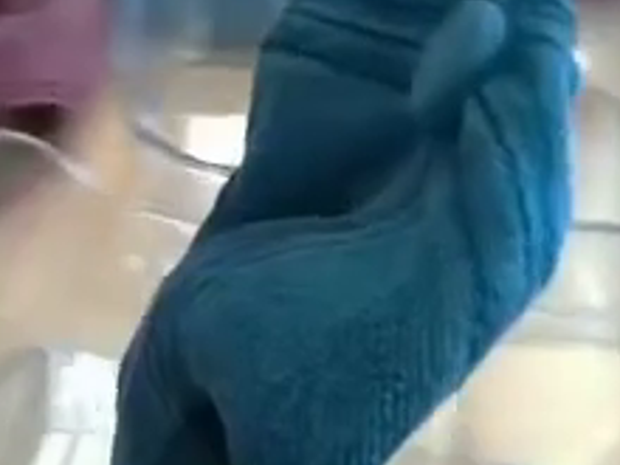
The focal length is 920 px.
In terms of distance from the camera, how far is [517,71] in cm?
10.8

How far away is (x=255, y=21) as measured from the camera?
0.44m

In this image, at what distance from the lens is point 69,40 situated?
374 millimetres

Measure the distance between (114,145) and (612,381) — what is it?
0.23 m

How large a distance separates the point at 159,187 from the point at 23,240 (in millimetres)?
66

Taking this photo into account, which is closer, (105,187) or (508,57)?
(508,57)

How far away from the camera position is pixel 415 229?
10.1cm

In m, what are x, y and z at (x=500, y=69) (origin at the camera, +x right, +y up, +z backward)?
(0.021, 0.018, -0.108)

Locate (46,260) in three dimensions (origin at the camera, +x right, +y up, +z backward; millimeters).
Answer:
(-110, -12, -370)

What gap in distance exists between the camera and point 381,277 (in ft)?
0.32

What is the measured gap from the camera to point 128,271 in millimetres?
374

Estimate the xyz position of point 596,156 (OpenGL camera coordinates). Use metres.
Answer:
(0.132, 0.035, -0.462)

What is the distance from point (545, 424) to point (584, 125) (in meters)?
0.17

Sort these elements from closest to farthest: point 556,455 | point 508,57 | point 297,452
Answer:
1. point 297,452
2. point 508,57
3. point 556,455

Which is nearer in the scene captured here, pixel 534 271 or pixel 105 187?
pixel 534 271

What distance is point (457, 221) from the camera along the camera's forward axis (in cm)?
10.1

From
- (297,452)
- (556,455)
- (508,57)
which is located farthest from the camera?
(556,455)

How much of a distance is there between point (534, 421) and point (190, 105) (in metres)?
0.21

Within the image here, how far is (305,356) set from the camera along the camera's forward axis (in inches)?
3.59

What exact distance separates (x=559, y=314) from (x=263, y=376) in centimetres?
32.9

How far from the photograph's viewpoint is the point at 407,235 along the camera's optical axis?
0.10 metres
